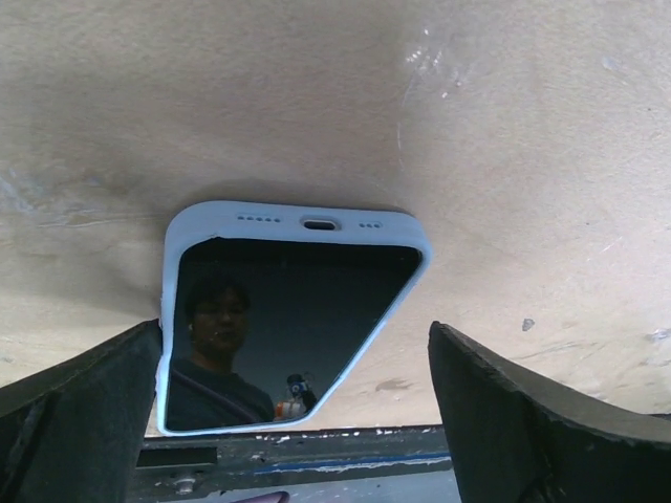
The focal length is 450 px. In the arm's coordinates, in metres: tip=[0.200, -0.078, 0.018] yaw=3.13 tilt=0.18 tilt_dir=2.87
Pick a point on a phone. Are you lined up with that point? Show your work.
Phone: pixel (288, 280)
Spot straight below the gripper: (294, 324)
Error right in the picture ≈ -0.001 m
Error up in the picture ≈ 0.025 m
Picture right, in the arm's axes = (cos(yaw), sin(yaw)) = (cos(3.13), sin(3.13)) = (-1.000, 0.012)
Picture up, in the arm's axes = (-sin(yaw), cos(yaw)) = (-0.012, -1.000)
Move = error right × picture right + error up × picture up = -0.001 × (-1.000, 0.012) + 0.025 × (-0.012, -1.000) = (0.001, -0.025) m
New position = tip + move = (0.200, -0.078) + (0.001, -0.025) = (0.201, -0.103) m
Length of the move = √(0.001² + (-0.025)²) = 0.025 m
Lined up (within 0.02 m)? 0.025 ≥ 0.02, so no
